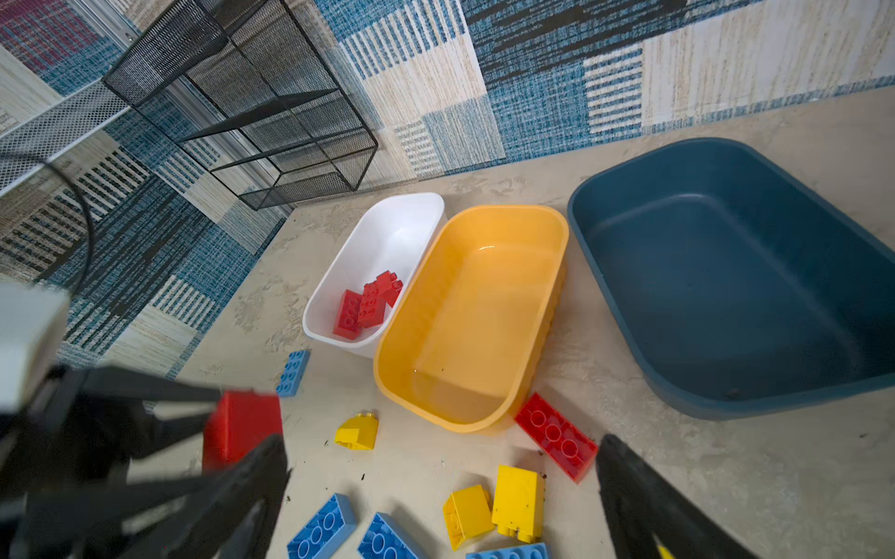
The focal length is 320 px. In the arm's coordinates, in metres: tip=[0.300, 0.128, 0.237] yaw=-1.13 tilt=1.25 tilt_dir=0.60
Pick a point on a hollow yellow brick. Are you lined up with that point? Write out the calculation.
Hollow yellow brick: pixel (517, 515)
Going straight down, the gripper lands at: (563, 535)
Error right in the image: about -0.026 m
Error up in the image: about 0.010 m
Image right, in the arm's axes = (cos(yaw), sin(yaw)) = (cos(-1.13), sin(-1.13)) = (0.427, -0.904)
Image up, in the arm's axes = (-sin(yaw), cos(yaw)) = (0.904, 0.427)
Move = error right * image right + error up * image up = -0.026 * (0.427, -0.904) + 0.010 * (0.904, 0.427) = (-0.002, 0.028) m
New position = tip + move = (0.300, 0.128) + (-0.002, 0.028) = (0.298, 0.156) m
Length of the move = sqrt((-0.002)^2 + 0.028^2) = 0.028 m
Lined up (within 0.02 m)? 0.028 >= 0.02, so no
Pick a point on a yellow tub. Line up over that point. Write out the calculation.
Yellow tub: pixel (464, 336)
Going straight down, the gripper lands at: (563, 535)
Error right in the image: about -0.067 m
Error up in the image: about 0.182 m
Image right, in the arm's axes = (cos(yaw), sin(yaw)) = (cos(-1.13), sin(-1.13)) = (0.427, -0.904)
Image up, in the arm's axes = (-sin(yaw), cos(yaw)) = (0.904, 0.427)
Move = error right * image right + error up * image up = -0.067 * (0.427, -0.904) + 0.182 * (0.904, 0.427) = (0.136, 0.138) m
New position = tip + move = (0.300, 0.128) + (0.136, 0.138) = (0.436, 0.266) m
Length of the move = sqrt(0.136^2 + 0.138^2) = 0.194 m
Lined up already (within 0.02 m)? 0.194 >= 0.02, so no
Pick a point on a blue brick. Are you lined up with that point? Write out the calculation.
Blue brick: pixel (331, 527)
Going straight down, the gripper lands at: (563, 535)
Error right in the image: about -0.210 m
Error up in the image: about 0.015 m
Image right, in the arm's axes = (cos(yaw), sin(yaw)) = (cos(-1.13), sin(-1.13)) = (0.427, -0.904)
Image up, in the arm's axes = (-sin(yaw), cos(yaw)) = (0.904, 0.427)
Move = error right * image right + error up * image up = -0.210 * (0.427, -0.904) + 0.015 * (0.904, 0.427) = (-0.076, 0.196) m
New position = tip + move = (0.300, 0.128) + (-0.076, 0.196) = (0.224, 0.324) m
Length of the move = sqrt((-0.076)^2 + 0.196^2) = 0.210 m
Lined up (within 0.02 m)? 0.210 >= 0.02, so no
